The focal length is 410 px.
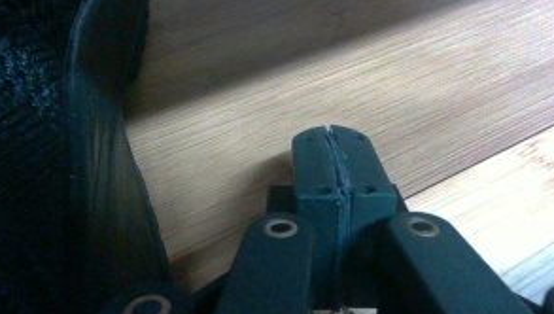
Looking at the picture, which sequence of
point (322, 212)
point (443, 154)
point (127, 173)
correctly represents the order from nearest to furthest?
point (322, 212)
point (127, 173)
point (443, 154)

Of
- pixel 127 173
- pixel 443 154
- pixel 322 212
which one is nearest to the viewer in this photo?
pixel 322 212

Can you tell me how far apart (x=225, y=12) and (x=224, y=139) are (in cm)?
5.6

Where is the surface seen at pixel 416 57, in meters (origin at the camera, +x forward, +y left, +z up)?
(0.137, -0.048, 0.034)

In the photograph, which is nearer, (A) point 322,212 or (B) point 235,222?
(A) point 322,212

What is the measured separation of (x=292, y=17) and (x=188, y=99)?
5.0cm

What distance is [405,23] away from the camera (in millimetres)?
146

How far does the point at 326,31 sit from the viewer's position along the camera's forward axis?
0.145 meters

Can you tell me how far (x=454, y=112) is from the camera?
0.409ft

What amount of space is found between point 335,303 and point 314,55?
0.087 meters

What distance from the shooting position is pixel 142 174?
4.59 inches

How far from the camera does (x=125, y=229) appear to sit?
85 millimetres

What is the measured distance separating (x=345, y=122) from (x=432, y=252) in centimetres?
6.6

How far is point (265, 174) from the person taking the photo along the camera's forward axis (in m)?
0.116

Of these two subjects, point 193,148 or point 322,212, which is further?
point 193,148

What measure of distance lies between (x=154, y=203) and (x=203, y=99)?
37 millimetres

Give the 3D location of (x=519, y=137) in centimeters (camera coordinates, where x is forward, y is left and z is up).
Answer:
(11.9, -7.2, 0.6)

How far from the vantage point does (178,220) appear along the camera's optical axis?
10.9 cm

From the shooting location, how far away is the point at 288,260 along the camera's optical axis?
2.48 inches

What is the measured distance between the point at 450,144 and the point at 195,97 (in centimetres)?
7.9

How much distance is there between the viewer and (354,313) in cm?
8.6

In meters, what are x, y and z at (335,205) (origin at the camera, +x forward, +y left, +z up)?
(0.074, -0.011, -0.009)

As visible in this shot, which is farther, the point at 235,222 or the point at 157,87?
the point at 157,87
